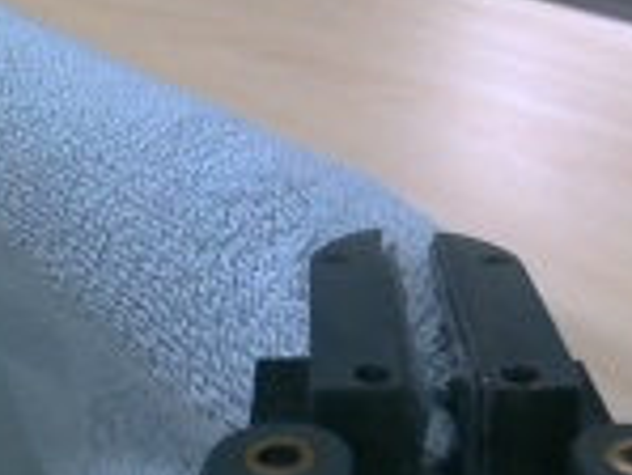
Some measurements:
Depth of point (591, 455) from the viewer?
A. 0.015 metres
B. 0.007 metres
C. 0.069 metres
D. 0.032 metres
C
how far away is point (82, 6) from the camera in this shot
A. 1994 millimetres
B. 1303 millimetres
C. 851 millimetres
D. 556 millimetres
D
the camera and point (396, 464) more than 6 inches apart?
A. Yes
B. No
B
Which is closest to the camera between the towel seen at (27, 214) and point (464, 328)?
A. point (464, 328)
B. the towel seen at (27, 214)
A
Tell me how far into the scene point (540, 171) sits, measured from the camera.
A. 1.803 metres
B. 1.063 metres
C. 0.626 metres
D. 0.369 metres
D
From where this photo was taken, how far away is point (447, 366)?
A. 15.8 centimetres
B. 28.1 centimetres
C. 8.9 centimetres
C
